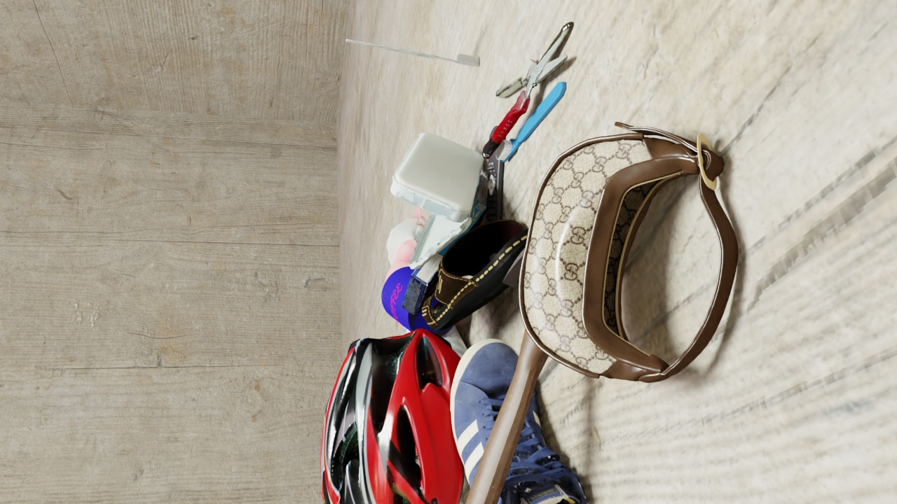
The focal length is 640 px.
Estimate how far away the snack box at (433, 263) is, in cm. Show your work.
Opposite edges: (477, 200), (404, 309)
Real span across the line of sight: about 16.5 cm
Span in pixels = sqrt((477 - 404)^2 + (309 - 200)^2) = 131 px
Depth = focal length * real span / span in pixels = 640 * 16.5 / 131 = 80.6 cm
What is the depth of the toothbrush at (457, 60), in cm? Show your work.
Opposite edges: (345, 41), (480, 61)
Real span across the line of sight: about 17.9 cm
Span in pixels = sqrt((480 - 345)^2 + (61 - 41)^2) = 136 px
Depth = focal length * real span / span in pixels = 640 * 17.9 / 136 = 84.2 cm
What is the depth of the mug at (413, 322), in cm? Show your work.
Opposite edges: (395, 270), (441, 335)
Real span across the line of sight: about 11.0 cm
Span in pixels = sqrt((441 - 395)^2 + (335 - 270)^2) = 80 px
Depth = focal length * real span / span in pixels = 640 * 11.0 / 80 = 88.0 cm
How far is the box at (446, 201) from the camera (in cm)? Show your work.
Opposite edges: (439, 135), (415, 269)
Real span across the line of sight: about 16.6 cm
Span in pixels = sqrt((439 - 415)^2 + (269 - 135)^2) = 136 px
Depth = focal length * real span / span in pixels = 640 * 16.6 / 136 = 78.1 cm
